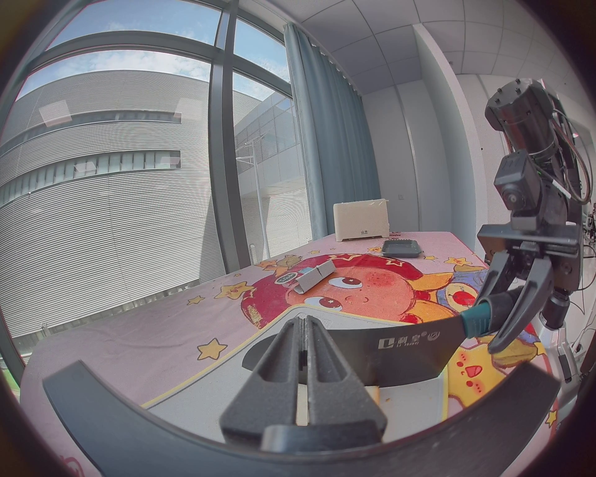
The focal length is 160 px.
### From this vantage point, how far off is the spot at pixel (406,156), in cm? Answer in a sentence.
In this image, the depth of the spot at pixel (406,156) is roughly 216.8cm.

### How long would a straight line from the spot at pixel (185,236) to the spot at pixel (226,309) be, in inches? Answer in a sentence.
The direct distance between the spot at pixel (185,236) and the spot at pixel (226,309) works out to 23.3in.

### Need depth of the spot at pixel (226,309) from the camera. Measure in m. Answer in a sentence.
The camera is separated from the spot at pixel (226,309) by 0.240m.

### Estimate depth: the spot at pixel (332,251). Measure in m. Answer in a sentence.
The depth of the spot at pixel (332,251) is 0.521m.

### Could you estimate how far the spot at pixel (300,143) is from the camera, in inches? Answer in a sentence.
The spot at pixel (300,143) appears at a camera distance of 41.8in.

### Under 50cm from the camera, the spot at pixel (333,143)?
No.

